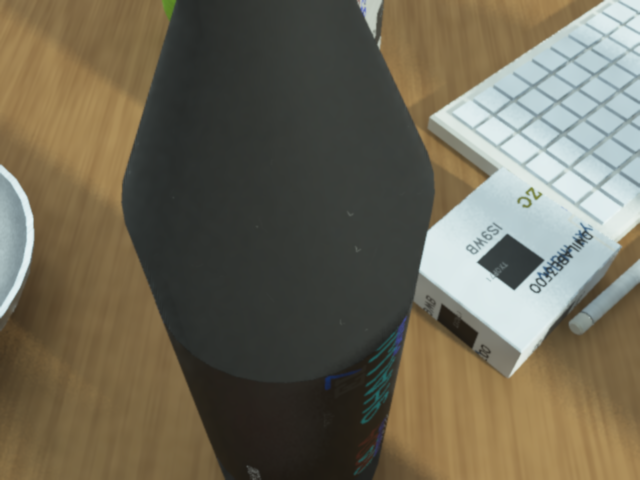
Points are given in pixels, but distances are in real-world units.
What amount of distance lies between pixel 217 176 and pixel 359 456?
153 mm

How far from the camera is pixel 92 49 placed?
0.480m

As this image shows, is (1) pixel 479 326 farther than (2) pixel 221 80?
Yes

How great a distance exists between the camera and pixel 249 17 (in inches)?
4.39

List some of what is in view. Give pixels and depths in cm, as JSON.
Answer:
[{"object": "box", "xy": [509, 269], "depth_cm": 33.8}]

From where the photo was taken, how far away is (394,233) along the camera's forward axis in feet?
0.487

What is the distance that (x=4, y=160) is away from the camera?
42.0 cm

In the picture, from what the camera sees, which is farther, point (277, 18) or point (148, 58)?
point (148, 58)

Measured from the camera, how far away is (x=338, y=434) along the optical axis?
21.5cm

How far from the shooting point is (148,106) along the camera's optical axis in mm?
142

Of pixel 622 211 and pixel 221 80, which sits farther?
pixel 622 211

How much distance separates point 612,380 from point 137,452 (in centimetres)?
23.0

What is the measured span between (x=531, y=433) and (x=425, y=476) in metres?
0.055

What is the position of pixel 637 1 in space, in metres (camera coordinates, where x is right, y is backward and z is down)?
(0.223, -0.483, -0.168)

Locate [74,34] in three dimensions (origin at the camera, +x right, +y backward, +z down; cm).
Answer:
(-17.5, -49.0, -14.7)

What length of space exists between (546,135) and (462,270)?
123 millimetres

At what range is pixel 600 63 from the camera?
44.5cm

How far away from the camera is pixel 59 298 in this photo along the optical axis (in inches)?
14.31
